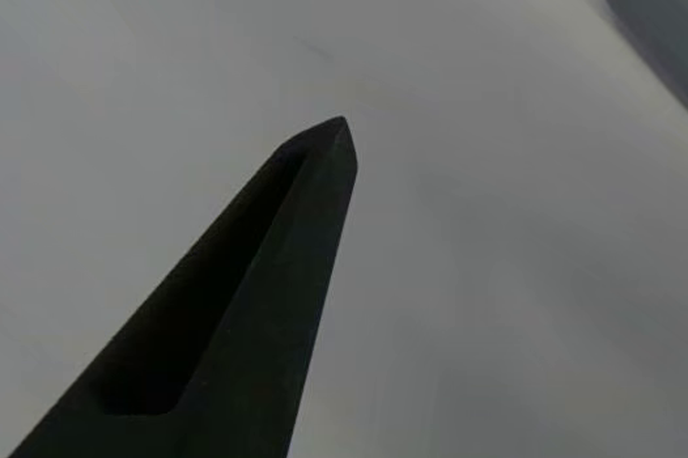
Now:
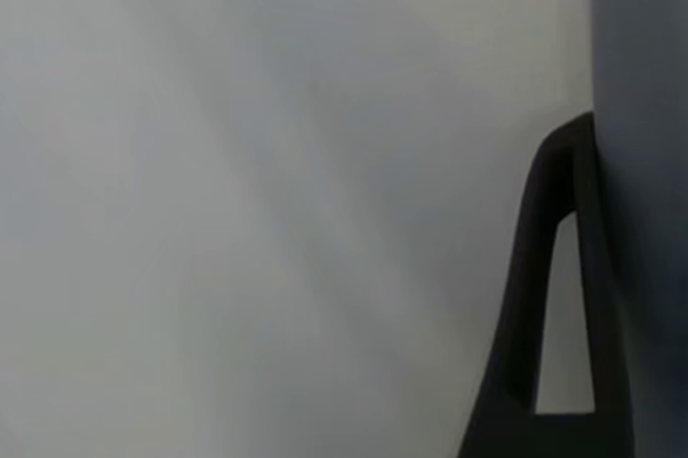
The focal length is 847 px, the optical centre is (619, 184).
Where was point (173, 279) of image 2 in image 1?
[414, 260]
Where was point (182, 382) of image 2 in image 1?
[435, 328]
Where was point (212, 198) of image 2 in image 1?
[427, 199]
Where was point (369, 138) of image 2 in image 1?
[520, 132]
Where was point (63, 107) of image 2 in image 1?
hidden
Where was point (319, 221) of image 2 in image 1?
[500, 197]
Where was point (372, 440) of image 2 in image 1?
[570, 338]
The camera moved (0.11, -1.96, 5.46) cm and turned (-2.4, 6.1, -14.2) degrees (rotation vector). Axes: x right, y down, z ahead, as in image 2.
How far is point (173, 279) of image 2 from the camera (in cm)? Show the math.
Match in image 1: (414, 260)
Lens distortion: small
Corrected for the turn = (414, 260) rotated by (2.4, -6.1, 14.2) degrees = (308, 161)
Shift in x = 308 - 173 = 135 px
Pixels from centre = 308 - 619 = -311 px
Depth = (focal length · move right - pixels from centre · move ahead) / shift = (847 · 0.11 - (-311) · 5.46) / 135 = (93.17 - (-1698.06)) / 135 = 1791.23 / 135 = 13.3 cm
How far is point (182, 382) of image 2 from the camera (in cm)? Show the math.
Match in image 1: (435, 328)
Lens distortion: small
Corrected for the turn = (435, 328) rotated by (2.4, -6.1, 14.2) degrees = (314, 234)
Shift in y = 234 - 382 = -148 px
Pixels from centre = 234 - 184 = 50 px
Depth = (focal length · move down - pixels from centre · move ahead) / shift = (847 · (-1.96) - 50 · 5.46) / (-148) = (-1660.12 - 273) / (-148) = -1933.12 / (-148) = 13.1 cm
